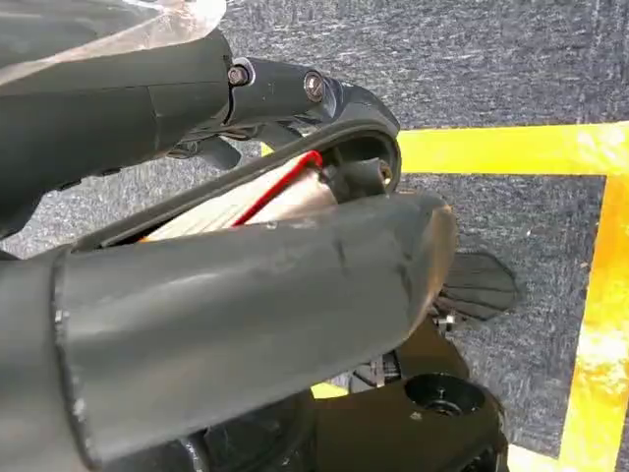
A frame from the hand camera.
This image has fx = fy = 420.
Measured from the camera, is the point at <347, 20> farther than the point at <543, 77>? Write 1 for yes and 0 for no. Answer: 1
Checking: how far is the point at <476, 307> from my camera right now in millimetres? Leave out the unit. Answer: 637
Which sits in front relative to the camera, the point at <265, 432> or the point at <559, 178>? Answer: point at <265, 432>
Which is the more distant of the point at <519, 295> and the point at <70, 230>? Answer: point at <70, 230>
